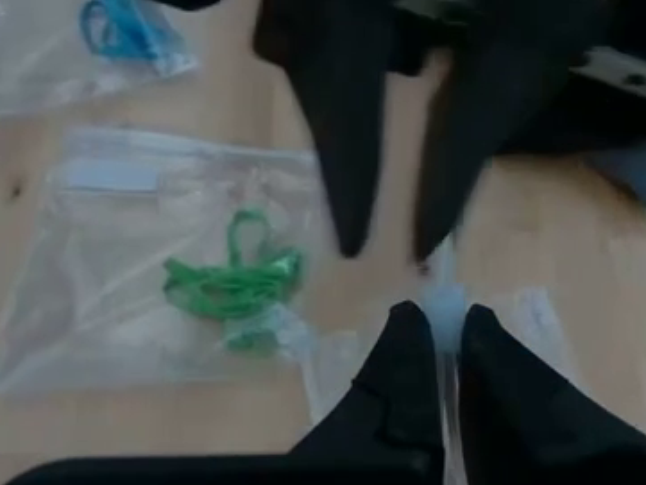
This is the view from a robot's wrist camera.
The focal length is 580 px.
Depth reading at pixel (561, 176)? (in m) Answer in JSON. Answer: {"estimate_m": 0.376}
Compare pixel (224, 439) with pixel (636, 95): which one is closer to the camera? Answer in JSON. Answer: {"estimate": "pixel (636, 95)"}
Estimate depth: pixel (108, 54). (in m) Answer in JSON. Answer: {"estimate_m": 0.362}
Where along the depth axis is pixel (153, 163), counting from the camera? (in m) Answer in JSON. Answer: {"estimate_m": 0.339}
